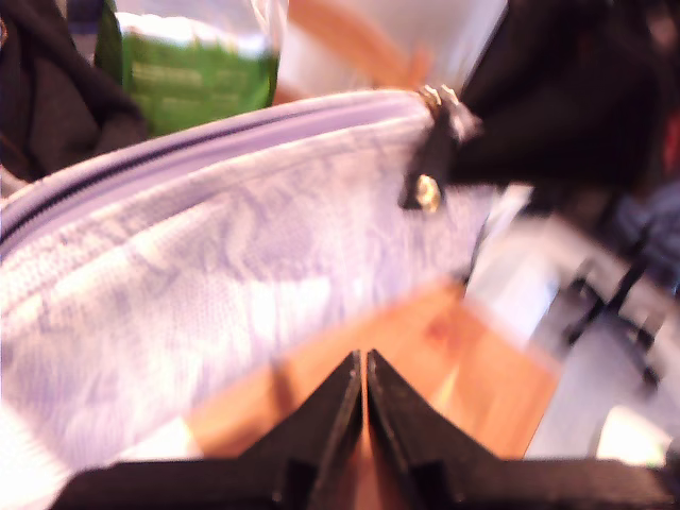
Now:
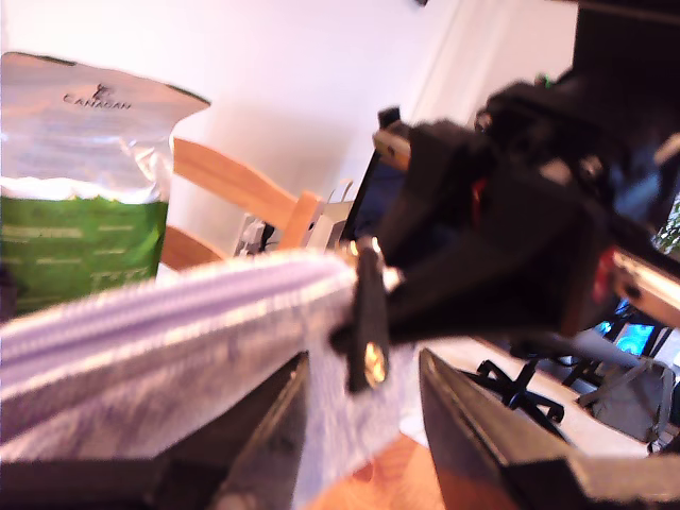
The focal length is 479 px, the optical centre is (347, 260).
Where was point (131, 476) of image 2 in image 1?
on the gripper
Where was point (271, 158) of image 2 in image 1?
[389, 12]
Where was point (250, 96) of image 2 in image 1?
out of view
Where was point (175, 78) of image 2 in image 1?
out of view
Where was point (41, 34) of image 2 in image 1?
out of view
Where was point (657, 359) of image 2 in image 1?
out of view
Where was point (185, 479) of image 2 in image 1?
on the gripper
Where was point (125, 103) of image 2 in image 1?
out of view
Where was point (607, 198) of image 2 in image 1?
out of view
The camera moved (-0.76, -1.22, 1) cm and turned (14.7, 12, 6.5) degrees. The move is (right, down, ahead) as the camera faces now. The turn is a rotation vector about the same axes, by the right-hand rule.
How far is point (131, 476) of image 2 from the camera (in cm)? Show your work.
In image 1: it moves with the camera, so can't triangulate
Depth ≈ 5.7 cm
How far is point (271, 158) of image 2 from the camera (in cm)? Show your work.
In image 1: (389, 12)
Lens distortion: small
Corrected for the turn = (389, 12) rotated by (-14.7, -12, -6.5) degrees = (269, 154)
Shift in y = 154 − 158 = -4 px, too small to triangulate
Depth ≈ 134.8 cm
